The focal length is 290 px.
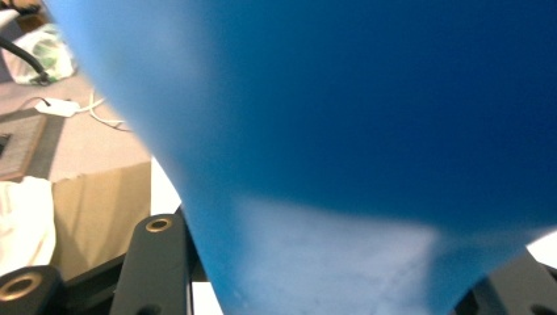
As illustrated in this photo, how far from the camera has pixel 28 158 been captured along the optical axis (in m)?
1.31

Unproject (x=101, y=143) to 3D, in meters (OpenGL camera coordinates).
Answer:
(-0.854, 0.064, -1.377)

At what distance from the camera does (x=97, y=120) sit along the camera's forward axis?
1.51m

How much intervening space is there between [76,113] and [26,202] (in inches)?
58.28

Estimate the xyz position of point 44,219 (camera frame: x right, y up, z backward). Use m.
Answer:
(-0.283, -0.076, -0.343)

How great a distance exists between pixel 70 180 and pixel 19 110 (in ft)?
5.35

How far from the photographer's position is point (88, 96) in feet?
5.45

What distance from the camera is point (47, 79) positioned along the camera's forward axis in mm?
1795

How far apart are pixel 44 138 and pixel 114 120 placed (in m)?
0.35

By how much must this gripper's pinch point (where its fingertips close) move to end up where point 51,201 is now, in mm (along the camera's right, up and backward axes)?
(-313, -54, -269)

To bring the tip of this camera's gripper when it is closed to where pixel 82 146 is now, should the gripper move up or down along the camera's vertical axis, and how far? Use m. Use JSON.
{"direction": "up", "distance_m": 0.058}

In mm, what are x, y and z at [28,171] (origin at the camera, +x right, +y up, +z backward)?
(-1121, -65, -1273)

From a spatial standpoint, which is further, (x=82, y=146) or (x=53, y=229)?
(x=82, y=146)

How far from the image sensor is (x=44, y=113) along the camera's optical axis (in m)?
1.56

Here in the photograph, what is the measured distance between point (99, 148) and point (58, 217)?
1133 millimetres

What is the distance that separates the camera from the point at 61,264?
364mm

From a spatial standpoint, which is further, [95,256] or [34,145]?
[34,145]

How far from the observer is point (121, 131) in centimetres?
142.3

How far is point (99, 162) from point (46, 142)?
37.1 centimetres

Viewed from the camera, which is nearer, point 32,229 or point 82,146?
point 32,229

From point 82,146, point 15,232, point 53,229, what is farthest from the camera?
point 82,146

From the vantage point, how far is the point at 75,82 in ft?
5.82

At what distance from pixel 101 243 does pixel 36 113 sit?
1.61 metres

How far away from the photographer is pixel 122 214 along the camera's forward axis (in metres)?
0.41

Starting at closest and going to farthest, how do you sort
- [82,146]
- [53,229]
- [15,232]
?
[15,232]
[53,229]
[82,146]

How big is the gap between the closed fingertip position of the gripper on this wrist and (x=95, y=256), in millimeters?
403
